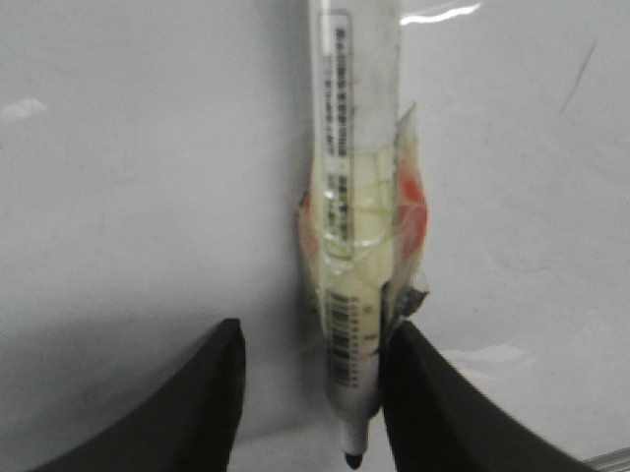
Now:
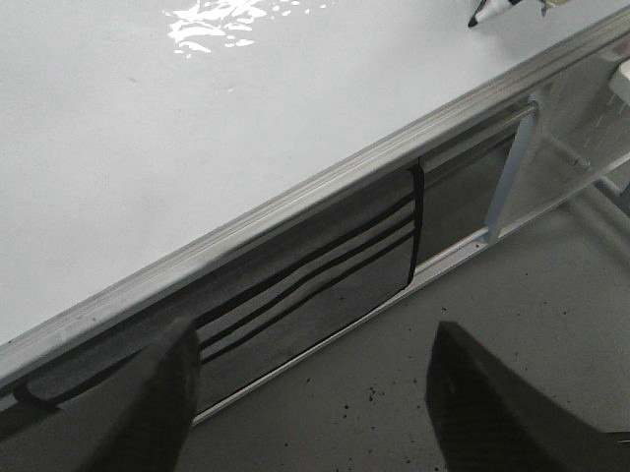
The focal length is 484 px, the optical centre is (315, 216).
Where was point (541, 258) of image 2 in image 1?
out of view
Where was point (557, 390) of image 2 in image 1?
out of view
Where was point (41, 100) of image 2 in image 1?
[143, 243]
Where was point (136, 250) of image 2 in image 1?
out of view
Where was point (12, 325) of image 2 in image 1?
out of view
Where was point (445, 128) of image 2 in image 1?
out of view
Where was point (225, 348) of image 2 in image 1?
out of view
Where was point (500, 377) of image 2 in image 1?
on the gripper
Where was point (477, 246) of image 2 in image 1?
out of view
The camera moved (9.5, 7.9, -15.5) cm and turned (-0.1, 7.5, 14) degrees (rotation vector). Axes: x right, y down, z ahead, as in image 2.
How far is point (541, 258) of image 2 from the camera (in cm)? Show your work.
In image 1: out of view, so can't triangulate
Depth ≈ 115.6 cm
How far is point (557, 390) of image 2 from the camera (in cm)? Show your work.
In image 1: out of view, so can't triangulate
Depth ≈ 100.5 cm
